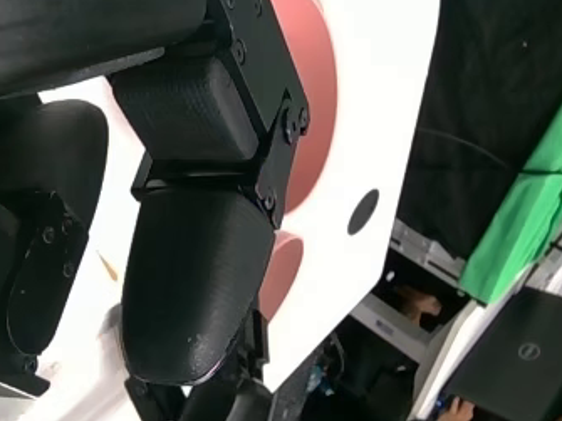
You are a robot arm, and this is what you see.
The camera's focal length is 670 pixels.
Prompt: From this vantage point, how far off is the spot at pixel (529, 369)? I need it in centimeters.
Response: 159 cm

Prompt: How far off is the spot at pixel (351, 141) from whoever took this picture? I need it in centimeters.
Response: 62 cm

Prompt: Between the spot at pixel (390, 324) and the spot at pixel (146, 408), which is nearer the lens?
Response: The spot at pixel (146, 408)

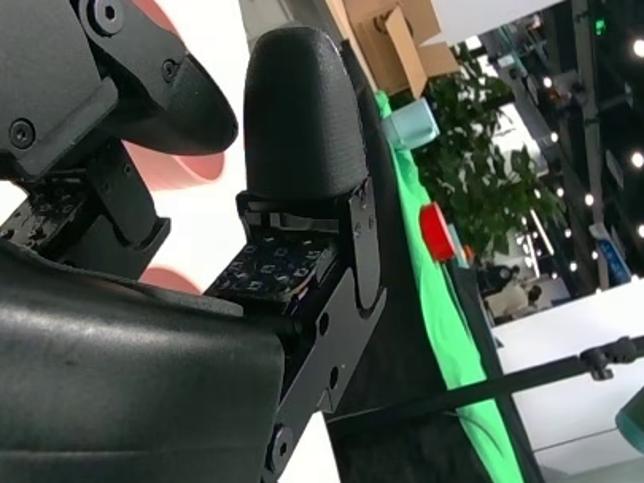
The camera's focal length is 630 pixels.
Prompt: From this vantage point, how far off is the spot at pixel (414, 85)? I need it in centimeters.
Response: 222 cm

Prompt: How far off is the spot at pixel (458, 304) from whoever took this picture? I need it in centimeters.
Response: 121 cm

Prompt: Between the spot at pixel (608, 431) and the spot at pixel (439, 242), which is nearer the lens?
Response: The spot at pixel (439, 242)

